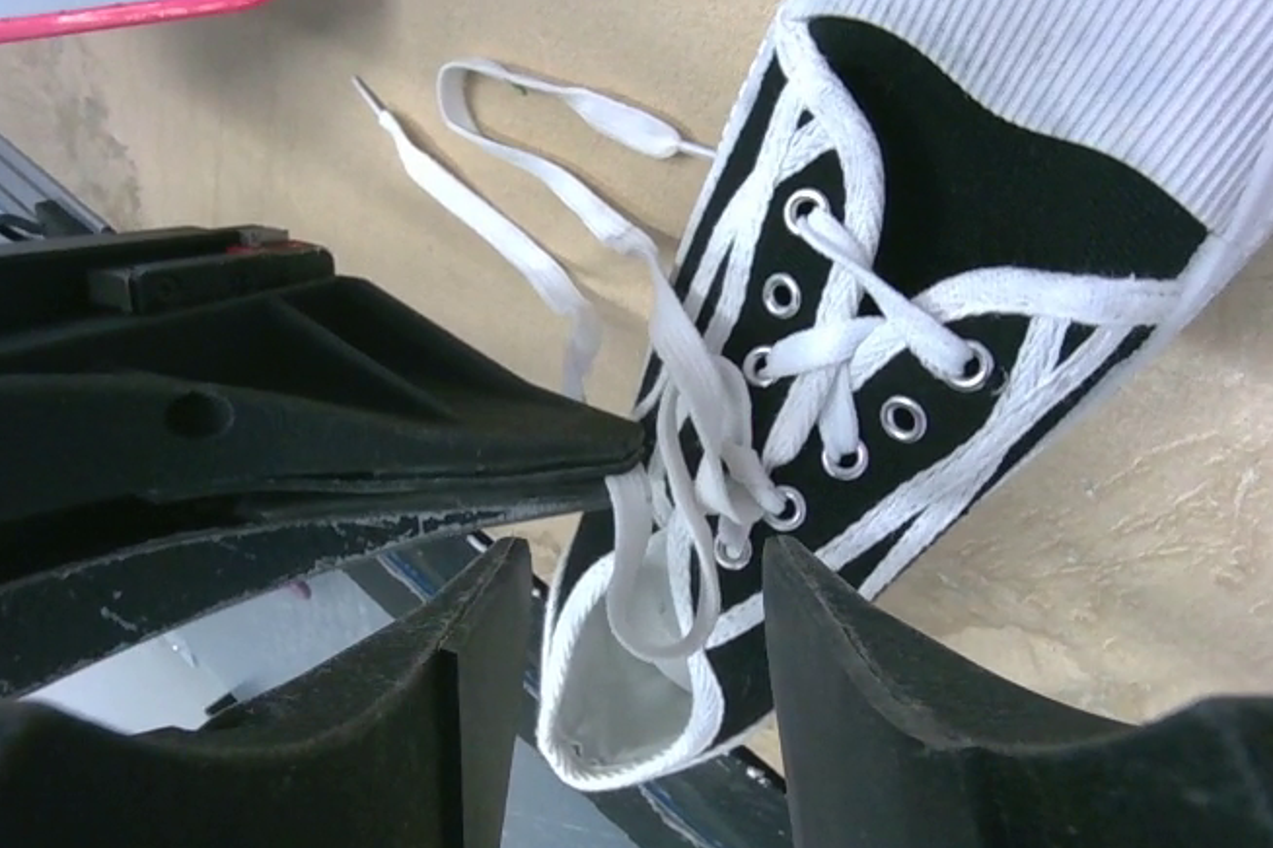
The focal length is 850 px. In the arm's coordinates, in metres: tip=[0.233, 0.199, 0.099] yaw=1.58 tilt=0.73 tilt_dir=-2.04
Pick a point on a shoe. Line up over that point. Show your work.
Shoe: pixel (1018, 158)
Spot straight below the gripper: (719, 490)
Offset right in the image: about 0.034 m
Offset up in the image: about 0.064 m
Image right, in the arm's axes = (cos(yaw), sin(yaw)) = (cos(1.58), sin(1.58)) = (-0.009, 1.000)
Image up, in the arm's axes = (-sin(yaw), cos(yaw)) = (-1.000, -0.009)
Move = offset right * image right + offset up * image up = 0.034 * (-0.009, 1.000) + 0.064 * (-1.000, -0.009) = (-0.064, 0.033) m
Goal = tip + move = (0.233, 0.199) + (-0.064, 0.033) = (0.169, 0.232) m
Distance to move = sqrt((-0.064)^2 + 0.033^2) = 0.072 m
Lined up before the move (within 0.02 m)? 0.072 >= 0.02, so no
